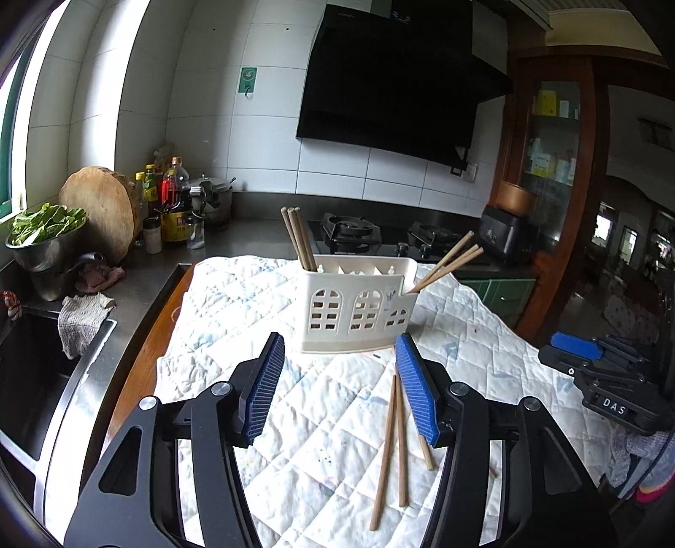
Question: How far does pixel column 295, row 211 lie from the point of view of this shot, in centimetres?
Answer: Depth: 27.4cm.

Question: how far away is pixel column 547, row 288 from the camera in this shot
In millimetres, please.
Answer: Pixel column 547, row 288 sits about 1030mm away.

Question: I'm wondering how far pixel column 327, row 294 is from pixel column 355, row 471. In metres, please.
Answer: Straight line: 0.233m.

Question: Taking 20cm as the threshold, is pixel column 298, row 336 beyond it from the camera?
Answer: yes

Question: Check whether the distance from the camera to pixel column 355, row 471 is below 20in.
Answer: yes

